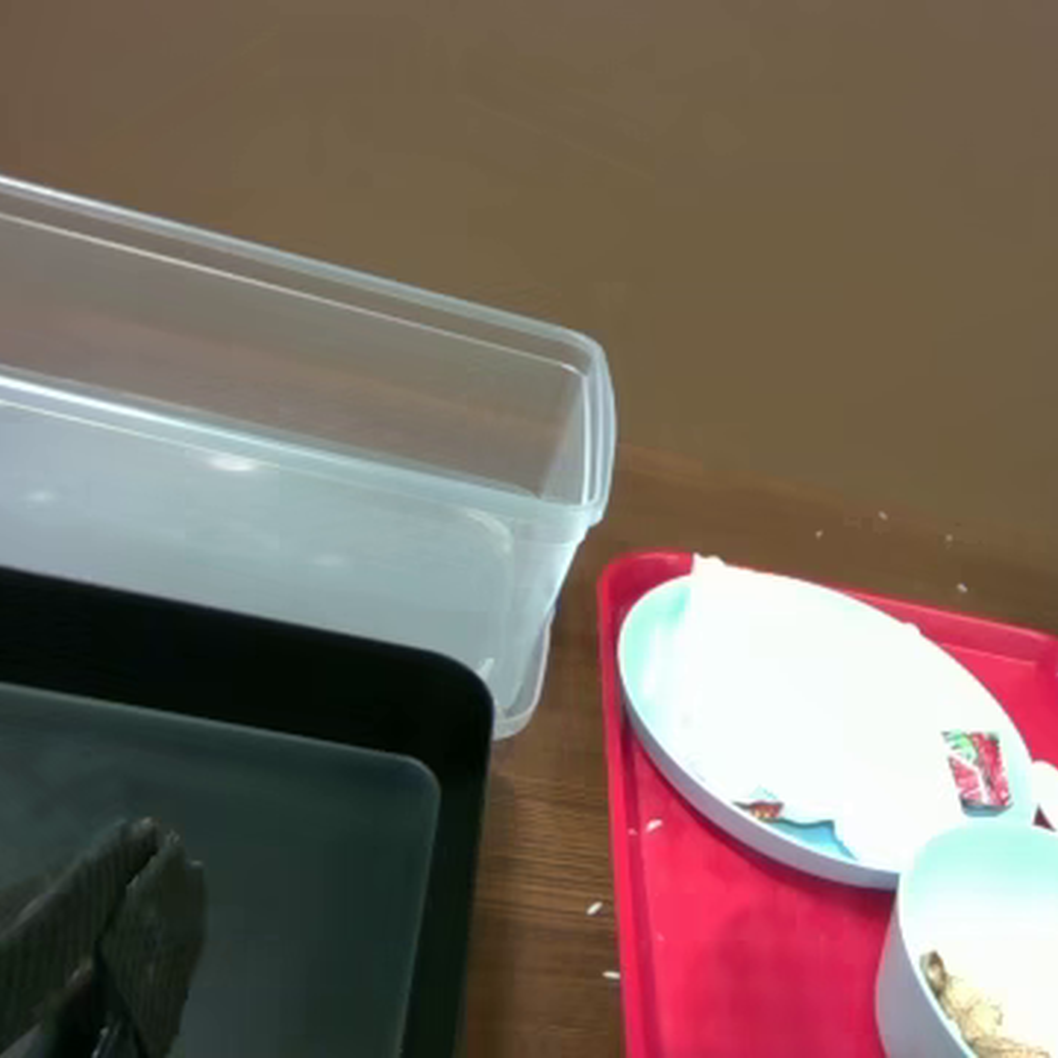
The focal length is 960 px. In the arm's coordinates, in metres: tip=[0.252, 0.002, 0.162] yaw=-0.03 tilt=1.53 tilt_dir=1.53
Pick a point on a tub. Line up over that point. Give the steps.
Tub: pixel (157, 383)
Where the gripper would land: below the picture
Offset right in the picture ≈ -0.205 m
Offset up in the picture ≈ 0.363 m
Picture right, in the arm's axes = (cos(yaw), sin(yaw)) = (cos(-0.03), sin(-0.03)) = (1.000, -0.030)
Picture up, in the arm's axes = (-sin(yaw), cos(yaw)) = (0.030, 1.000)
Move = offset right × picture right + offset up × picture up = -0.205 × (1.000, -0.030) + 0.363 × (0.030, 1.000) = (-0.194, 0.369) m
New position = tip + move = (0.252, 0.002) + (-0.194, 0.369) = (0.058, 0.371) m
Length of the move = √((-0.194)² + 0.369²) = 0.417 m
Lined up to begin with (within 0.02 m)? 0.417 ≥ 0.02, so no
